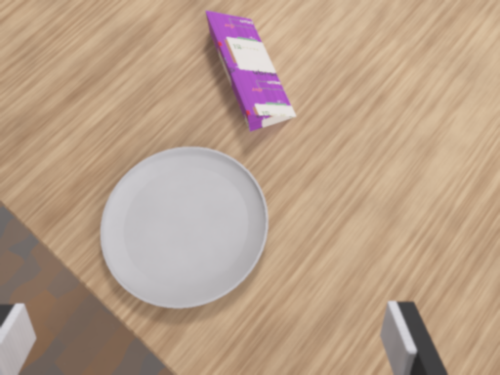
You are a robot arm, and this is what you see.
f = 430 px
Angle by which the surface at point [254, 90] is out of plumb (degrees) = 57
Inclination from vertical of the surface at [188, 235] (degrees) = 90
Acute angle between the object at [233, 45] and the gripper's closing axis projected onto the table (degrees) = 71
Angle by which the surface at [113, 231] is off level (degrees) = 20
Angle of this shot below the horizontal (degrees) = 67
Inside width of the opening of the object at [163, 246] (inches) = 5.2
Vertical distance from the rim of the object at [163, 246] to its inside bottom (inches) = 0.3
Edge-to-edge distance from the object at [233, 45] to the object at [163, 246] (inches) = 1.3
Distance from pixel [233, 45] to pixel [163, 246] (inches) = 7.8
